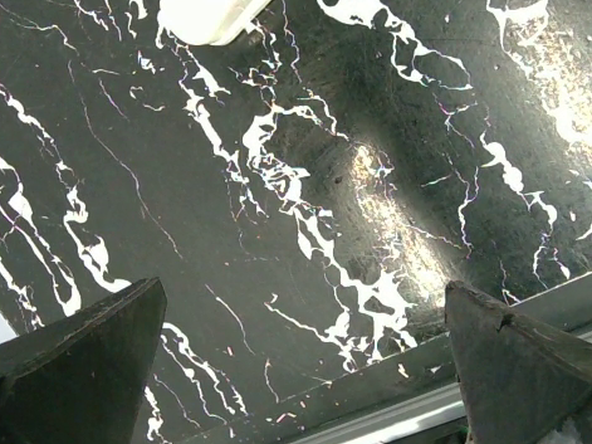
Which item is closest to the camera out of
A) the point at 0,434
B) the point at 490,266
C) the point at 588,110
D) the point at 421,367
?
the point at 0,434

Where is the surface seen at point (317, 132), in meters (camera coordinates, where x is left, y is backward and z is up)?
(-0.012, -0.262, 0.048)

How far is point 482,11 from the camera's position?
22.6 centimetres

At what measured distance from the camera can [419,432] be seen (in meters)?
0.296

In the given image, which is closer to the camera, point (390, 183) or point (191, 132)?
point (390, 183)

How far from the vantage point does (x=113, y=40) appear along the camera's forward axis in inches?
10.87

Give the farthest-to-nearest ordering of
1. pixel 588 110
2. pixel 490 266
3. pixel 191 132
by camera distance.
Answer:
pixel 191 132 → pixel 490 266 → pixel 588 110

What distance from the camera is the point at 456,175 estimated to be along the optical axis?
0.250m

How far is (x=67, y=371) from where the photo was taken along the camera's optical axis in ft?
0.301

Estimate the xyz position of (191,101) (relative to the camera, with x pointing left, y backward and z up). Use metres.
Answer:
(0.058, -0.275, 0.067)

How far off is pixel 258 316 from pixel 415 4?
19.4cm

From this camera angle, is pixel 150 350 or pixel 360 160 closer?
pixel 150 350

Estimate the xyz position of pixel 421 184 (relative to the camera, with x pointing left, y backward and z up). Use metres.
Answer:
(-0.066, -0.256, 0.020)

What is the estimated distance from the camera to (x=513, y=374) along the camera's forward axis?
9.8 centimetres

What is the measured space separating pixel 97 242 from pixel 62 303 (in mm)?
59

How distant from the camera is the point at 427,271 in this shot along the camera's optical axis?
26.8 cm

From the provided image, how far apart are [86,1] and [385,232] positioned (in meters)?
0.209

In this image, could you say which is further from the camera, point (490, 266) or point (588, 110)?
point (490, 266)

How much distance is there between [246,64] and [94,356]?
0.637 ft

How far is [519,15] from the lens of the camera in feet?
0.730

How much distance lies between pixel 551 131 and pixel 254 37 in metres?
0.156

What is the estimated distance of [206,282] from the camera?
306 mm

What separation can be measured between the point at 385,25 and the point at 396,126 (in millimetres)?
49
